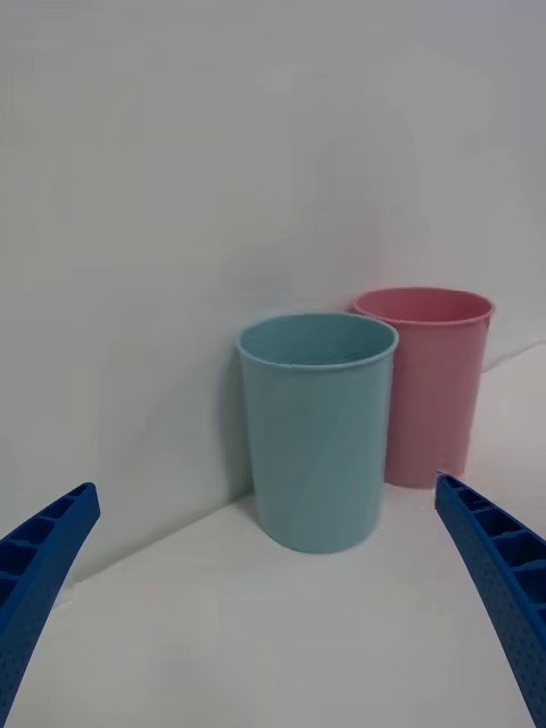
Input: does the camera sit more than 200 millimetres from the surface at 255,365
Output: yes
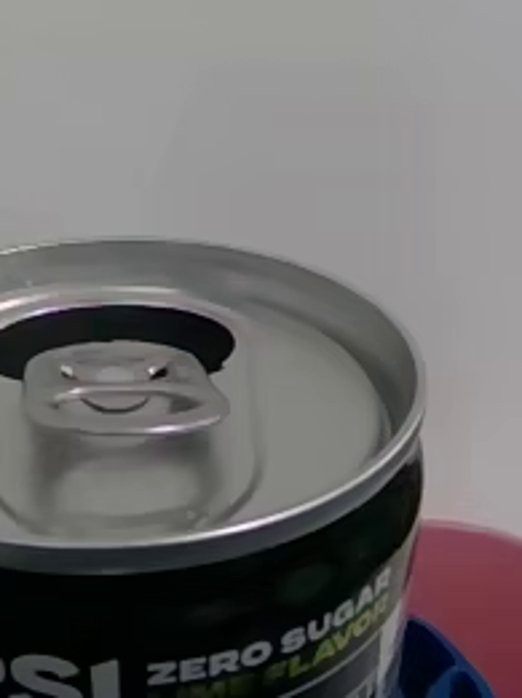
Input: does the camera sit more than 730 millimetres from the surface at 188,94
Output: no
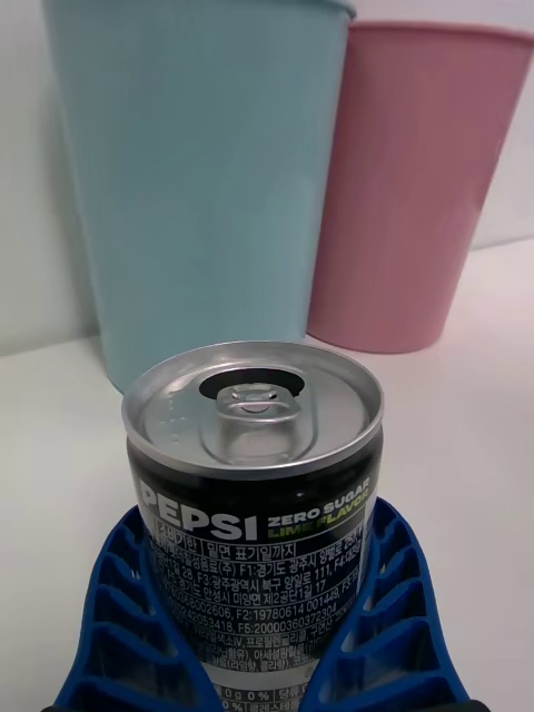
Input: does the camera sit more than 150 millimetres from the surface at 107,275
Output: yes
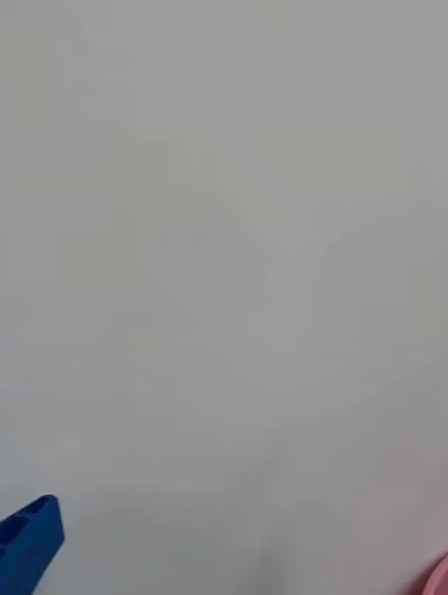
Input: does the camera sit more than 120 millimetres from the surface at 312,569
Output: yes
